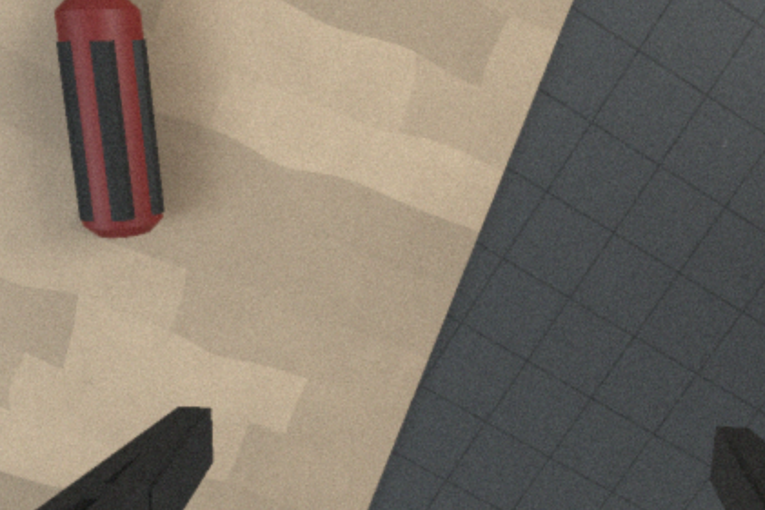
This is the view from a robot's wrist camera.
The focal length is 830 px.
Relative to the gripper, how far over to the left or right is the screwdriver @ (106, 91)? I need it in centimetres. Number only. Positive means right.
-8.5
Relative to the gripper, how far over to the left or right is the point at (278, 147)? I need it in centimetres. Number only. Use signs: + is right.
-5.0
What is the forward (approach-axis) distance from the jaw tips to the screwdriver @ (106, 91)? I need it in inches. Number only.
3.2
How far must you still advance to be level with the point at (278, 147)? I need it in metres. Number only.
0.103
